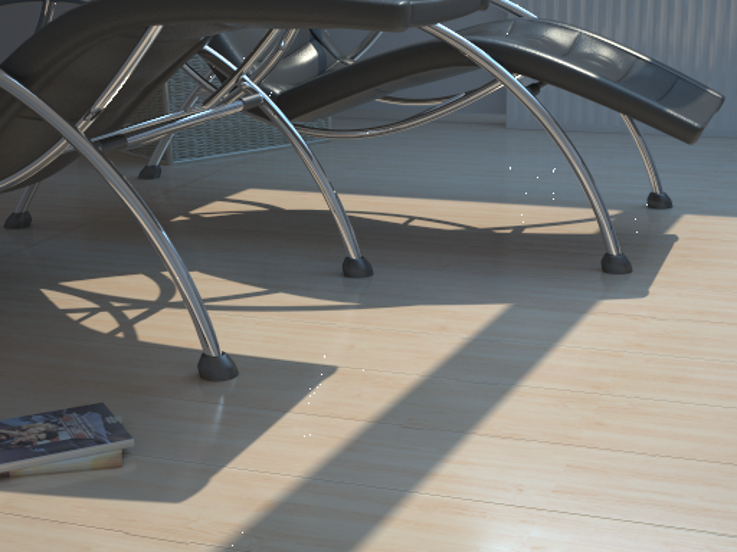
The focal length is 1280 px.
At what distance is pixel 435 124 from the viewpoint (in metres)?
5.43

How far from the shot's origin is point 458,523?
1812 millimetres

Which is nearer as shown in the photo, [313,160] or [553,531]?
[553,531]

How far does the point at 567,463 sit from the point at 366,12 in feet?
2.78

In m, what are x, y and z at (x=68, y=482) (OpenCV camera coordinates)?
(-0.47, 0.32, 1.98)

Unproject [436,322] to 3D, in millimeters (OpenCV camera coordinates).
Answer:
(147, 101, 2738)

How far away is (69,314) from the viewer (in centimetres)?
285

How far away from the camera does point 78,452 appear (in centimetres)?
203

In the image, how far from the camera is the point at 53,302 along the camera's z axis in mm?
2941

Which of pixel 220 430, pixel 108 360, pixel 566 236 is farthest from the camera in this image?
pixel 566 236

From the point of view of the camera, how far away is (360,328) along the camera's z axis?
2.71m

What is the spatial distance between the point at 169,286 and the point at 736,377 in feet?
4.45

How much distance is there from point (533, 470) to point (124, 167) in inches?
114

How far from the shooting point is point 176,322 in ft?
9.10

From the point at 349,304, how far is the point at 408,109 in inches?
109

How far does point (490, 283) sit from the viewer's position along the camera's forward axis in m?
3.03

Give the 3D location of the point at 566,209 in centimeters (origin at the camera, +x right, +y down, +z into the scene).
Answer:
(59, -20, 380)

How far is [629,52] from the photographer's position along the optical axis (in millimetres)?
3618

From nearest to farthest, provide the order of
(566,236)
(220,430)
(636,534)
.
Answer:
(636,534) → (220,430) → (566,236)

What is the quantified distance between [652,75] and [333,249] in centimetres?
99

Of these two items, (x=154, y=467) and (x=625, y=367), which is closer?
(x=154, y=467)

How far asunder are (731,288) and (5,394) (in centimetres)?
164

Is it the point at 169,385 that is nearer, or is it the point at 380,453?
the point at 380,453
